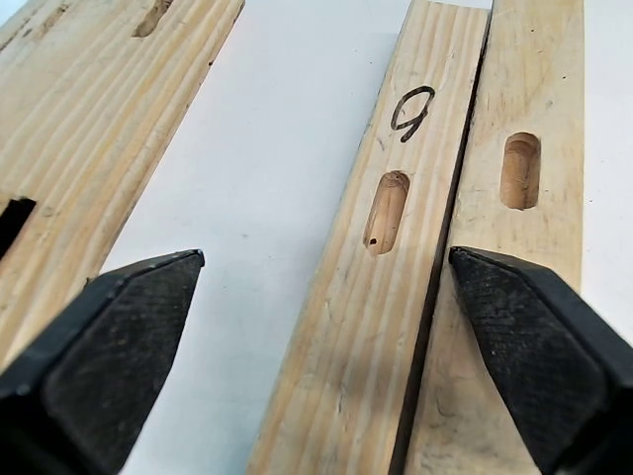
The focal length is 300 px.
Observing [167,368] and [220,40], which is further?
[220,40]

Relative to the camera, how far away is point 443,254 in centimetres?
10.0

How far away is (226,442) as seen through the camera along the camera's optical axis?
10.4cm

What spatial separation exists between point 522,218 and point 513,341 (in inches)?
1.91

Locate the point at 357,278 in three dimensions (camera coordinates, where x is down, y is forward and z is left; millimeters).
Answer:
(9, 94, -11)

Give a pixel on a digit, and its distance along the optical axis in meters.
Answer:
(429, 106), 0.118 meters

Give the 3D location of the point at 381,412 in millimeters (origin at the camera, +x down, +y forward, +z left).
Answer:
(46, 86, -17)

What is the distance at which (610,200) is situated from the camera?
0.12 metres

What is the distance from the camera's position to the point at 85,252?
12.0 cm

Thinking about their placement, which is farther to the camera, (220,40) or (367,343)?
(220,40)

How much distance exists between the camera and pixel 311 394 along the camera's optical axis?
0.09 meters

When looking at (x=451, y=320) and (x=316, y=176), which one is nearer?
(x=451, y=320)

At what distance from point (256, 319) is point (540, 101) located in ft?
0.45

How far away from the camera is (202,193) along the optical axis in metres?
0.14

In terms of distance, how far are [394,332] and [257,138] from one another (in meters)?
0.12

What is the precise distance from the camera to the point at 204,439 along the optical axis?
0.345 feet

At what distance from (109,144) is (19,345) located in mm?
87

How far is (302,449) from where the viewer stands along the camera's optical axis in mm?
81
